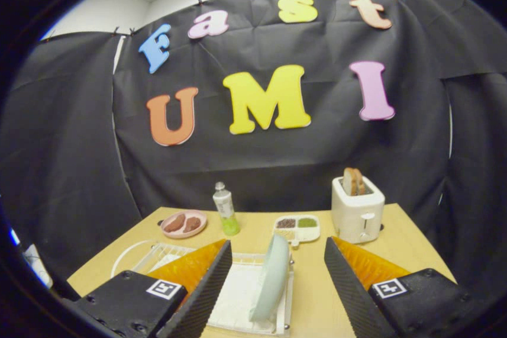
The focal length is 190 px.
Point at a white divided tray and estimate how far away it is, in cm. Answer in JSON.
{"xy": [297, 228], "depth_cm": 60.7}
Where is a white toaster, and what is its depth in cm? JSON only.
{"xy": [357, 209], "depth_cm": 46.3}
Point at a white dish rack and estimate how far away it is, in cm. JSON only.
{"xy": [245, 298], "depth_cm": 31.6}
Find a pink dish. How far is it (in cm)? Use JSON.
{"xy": [183, 224], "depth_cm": 65.4}
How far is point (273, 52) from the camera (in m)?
0.645
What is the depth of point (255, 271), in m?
0.413
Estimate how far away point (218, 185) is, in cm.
59.8
